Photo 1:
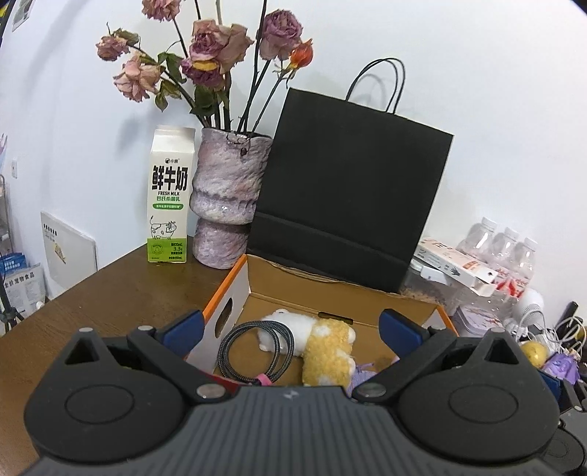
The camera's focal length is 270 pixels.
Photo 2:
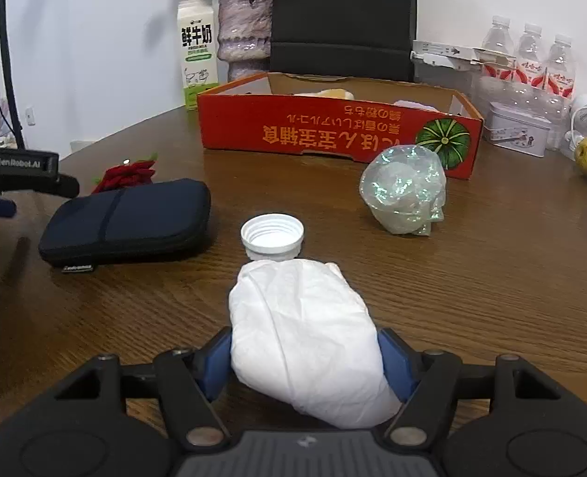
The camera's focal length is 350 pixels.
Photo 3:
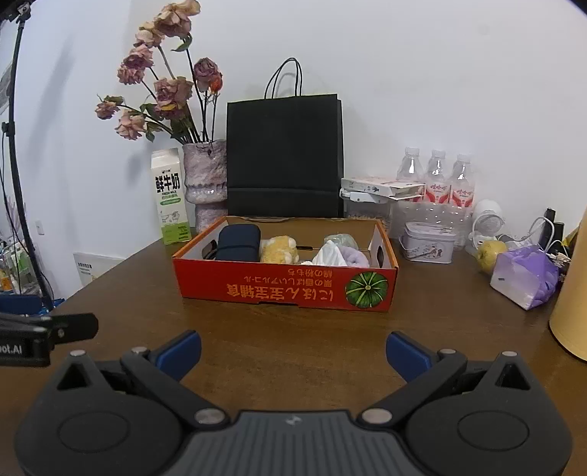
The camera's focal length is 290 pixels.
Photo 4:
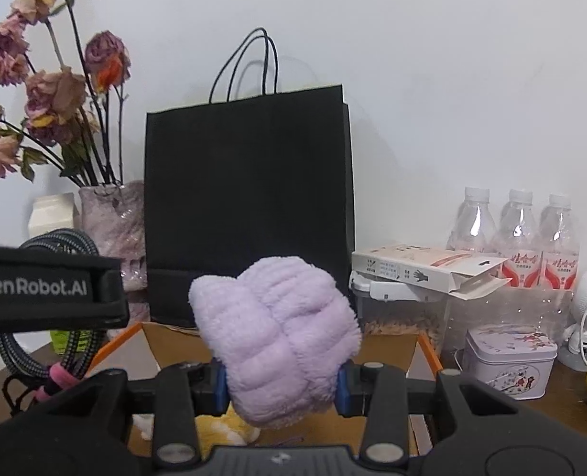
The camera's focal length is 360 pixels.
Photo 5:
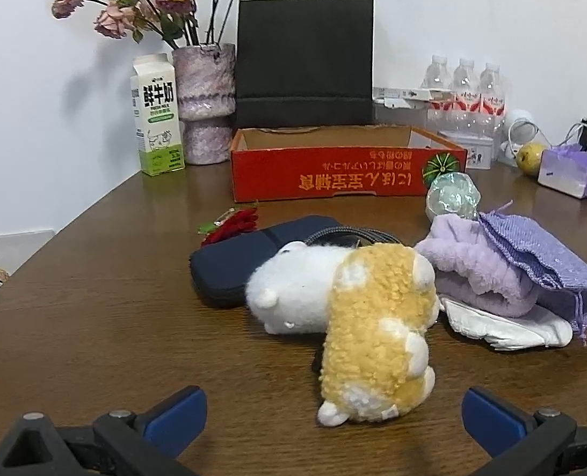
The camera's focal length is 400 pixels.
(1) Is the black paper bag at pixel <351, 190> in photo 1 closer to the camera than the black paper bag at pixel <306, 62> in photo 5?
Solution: yes
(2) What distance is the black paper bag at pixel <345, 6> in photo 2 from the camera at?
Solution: 48.7 cm
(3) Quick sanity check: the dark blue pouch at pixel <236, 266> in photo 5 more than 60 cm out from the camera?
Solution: no
